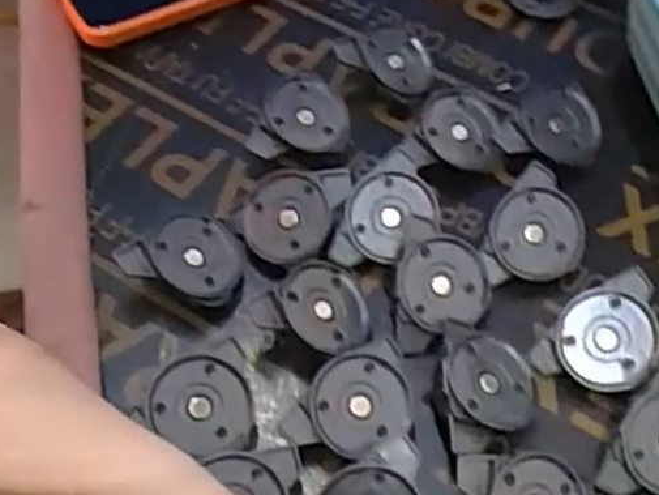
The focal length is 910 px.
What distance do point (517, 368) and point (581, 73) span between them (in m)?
0.205

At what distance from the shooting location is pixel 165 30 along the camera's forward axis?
0.516 metres

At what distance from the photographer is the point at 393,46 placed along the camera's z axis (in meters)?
0.486

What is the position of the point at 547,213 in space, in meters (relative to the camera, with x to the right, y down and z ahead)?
(0.100, -0.016, 0.418)

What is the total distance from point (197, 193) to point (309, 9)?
15.1cm

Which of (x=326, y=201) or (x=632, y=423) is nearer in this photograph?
(x=632, y=423)

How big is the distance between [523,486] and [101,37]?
1.068 feet

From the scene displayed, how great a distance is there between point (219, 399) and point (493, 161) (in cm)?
18.6

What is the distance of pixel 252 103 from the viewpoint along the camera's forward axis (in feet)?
1.629

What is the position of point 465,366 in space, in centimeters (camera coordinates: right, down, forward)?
(5.6, 4.9, 37.7)

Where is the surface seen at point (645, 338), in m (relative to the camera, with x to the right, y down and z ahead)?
(0.135, 0.039, 0.386)

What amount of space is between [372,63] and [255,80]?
66mm

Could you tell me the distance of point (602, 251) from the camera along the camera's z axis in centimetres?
43.5

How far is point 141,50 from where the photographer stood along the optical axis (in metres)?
0.511

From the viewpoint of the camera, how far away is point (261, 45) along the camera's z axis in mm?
517

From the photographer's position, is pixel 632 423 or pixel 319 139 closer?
pixel 632 423

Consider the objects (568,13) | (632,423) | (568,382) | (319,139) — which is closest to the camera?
(632,423)

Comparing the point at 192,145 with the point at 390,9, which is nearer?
the point at 192,145

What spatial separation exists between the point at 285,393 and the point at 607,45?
0.917 ft

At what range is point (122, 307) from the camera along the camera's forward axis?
419 mm

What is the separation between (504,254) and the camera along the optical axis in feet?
1.380

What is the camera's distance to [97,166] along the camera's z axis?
18.55 inches

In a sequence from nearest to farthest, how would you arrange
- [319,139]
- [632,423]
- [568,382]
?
1. [632,423]
2. [568,382]
3. [319,139]
